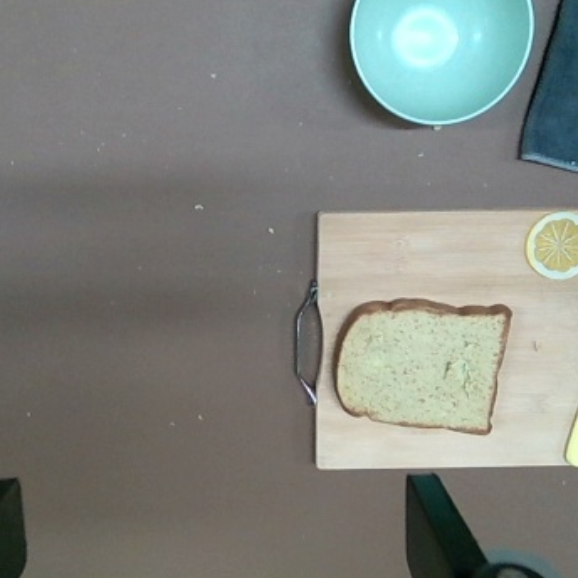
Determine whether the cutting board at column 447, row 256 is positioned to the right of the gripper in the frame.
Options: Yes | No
Yes
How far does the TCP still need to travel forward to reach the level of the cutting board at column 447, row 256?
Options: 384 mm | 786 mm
384 mm
